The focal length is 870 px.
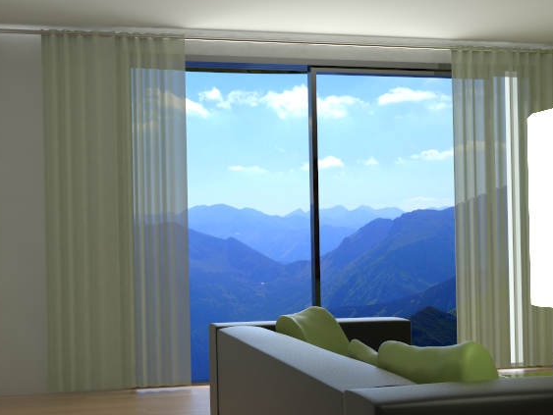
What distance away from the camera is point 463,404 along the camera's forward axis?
1974 millimetres

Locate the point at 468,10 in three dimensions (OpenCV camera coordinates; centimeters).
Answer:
(133, -136, 610)

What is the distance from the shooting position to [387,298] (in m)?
12.9

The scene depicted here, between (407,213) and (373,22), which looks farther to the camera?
(407,213)

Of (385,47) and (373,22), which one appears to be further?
(385,47)

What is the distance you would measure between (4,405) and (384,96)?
28.4ft

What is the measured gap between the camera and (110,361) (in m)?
6.21

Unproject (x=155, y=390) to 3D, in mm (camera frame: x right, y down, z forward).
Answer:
(-871, 1325, 6232)

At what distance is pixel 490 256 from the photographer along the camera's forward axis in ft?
22.8

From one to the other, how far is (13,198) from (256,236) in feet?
22.7

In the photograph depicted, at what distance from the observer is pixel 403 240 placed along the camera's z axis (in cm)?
1296

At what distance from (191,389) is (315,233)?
5.07 feet

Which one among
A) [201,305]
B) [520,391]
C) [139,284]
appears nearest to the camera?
[520,391]

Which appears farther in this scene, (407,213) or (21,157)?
(407,213)

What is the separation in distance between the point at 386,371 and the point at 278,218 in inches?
416

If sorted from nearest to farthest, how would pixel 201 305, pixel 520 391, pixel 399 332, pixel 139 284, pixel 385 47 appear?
1. pixel 520 391
2. pixel 399 332
3. pixel 139 284
4. pixel 385 47
5. pixel 201 305

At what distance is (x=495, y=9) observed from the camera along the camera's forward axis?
20.0 ft

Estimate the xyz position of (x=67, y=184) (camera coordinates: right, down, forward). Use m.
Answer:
(-1.48, -0.16, 6.20)

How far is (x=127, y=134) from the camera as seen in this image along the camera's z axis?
632 cm

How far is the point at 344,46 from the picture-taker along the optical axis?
6878mm

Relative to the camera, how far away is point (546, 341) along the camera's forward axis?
6.98 meters

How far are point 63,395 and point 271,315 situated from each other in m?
6.98

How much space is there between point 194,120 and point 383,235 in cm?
328
